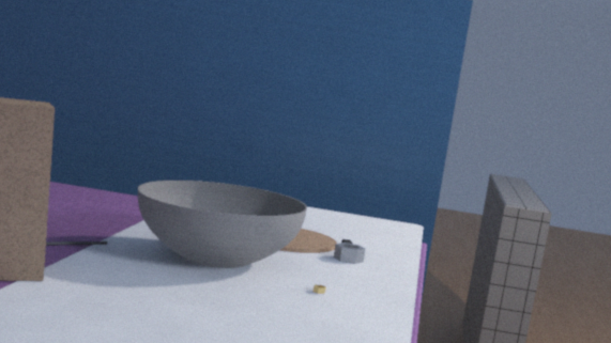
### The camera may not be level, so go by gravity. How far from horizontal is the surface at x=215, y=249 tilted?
47°.

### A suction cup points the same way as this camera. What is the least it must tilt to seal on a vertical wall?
8°.

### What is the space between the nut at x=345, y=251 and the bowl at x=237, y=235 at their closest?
58 mm.

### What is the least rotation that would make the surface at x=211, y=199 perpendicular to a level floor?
18°.

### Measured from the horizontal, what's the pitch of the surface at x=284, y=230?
75°.

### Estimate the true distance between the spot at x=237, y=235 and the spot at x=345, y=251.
154 mm.

